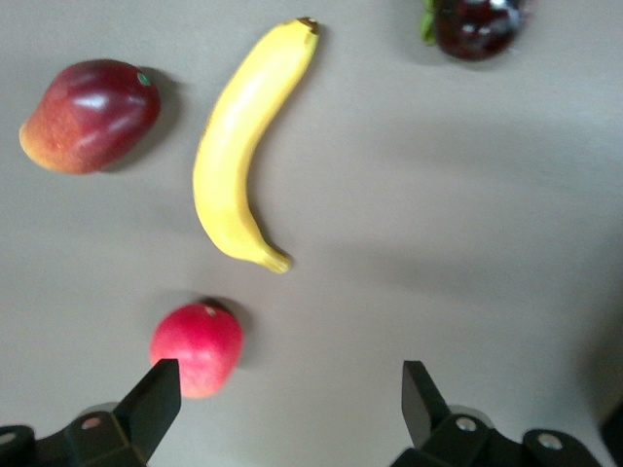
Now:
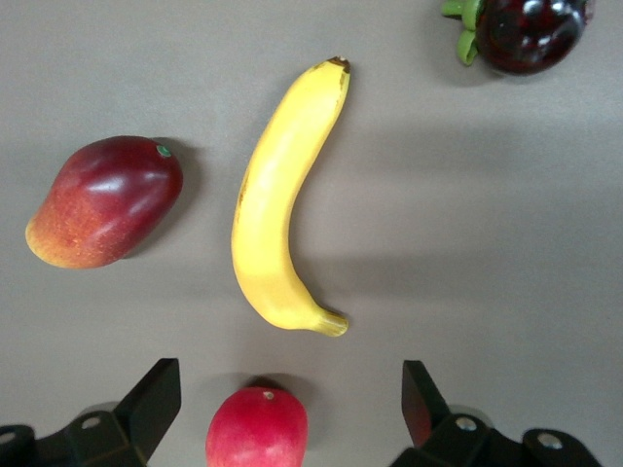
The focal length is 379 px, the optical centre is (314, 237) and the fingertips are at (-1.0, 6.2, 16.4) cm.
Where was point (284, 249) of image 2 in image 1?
[239, 186]
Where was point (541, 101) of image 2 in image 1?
[490, 90]
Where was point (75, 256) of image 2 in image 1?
[58, 160]
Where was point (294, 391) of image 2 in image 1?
[236, 314]
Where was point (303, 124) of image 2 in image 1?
[266, 74]
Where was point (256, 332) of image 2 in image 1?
[210, 257]
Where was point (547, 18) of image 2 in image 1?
[485, 11]
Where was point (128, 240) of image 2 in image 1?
[105, 155]
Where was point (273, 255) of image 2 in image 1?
[228, 190]
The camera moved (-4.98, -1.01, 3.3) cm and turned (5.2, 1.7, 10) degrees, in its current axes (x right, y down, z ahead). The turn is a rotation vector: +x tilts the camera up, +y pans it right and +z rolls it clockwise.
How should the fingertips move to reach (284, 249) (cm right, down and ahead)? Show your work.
Match in image 1: (239, 186)
Lens distortion: small
Corrected for the turn = (239, 186) rotated by (-5.2, -1.7, -10) degrees = (223, 235)
Parallax in x = 223 - 284 = -61 px
Pixels from centre = 223 - 314 = -91 px
Depth = (focal length · move right - pixels from centre · move ahead) / parallax = (379 · (-4.98) - (-91) · 3.3) / (-61) = (-1887.42 - (-300.3)) / (-61) = -1587.12 / (-61) = 26.0 cm
Right of the camera = (x - centre x) · depth / focal length = (284 - 314) · 26.0 / 379 = -2.1 cm
Down from the camera = (y - centre y) · depth / focal length = (249 - 237) · 26.0 / 379 = 0.8 cm
Offset = (right, down, depth) - fingertips = (-2.1, 0.8, 26.0) - (-1.0, 6.2, 16.4) = (-1.1, -5.4, 9.6) cm
Between the fingers? no
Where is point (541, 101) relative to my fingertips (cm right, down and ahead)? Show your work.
Match in image 1: (490, 90)
Lens distortion: small
Corrected for the turn = (490, 90) rotated by (-5.2, -1.7, -10) degrees = (447, 104)
Parallax in x = 447 - 541 = -94 px
Pixels from centre = 447 - 314 = 133 px
Depth = (focal length · move right - pixels from centre · move ahead) / parallax = (379 · (-4.98) - 133 · 3.3) / (-94) = (-1887.42 - 438.9) / (-94) = -2326.32 / (-94) = 24.7 cm
Right of the camera ≈ 15.0 cm
Down from the camera ≈ -9.0 cm
Offset = (right, down, depth) - fingertips = (15.0, -9.0, 24.7) - (-1.0, 6.2, 16.4) = (16.0, -15.2, 8.3) cm
Between the fingers? no
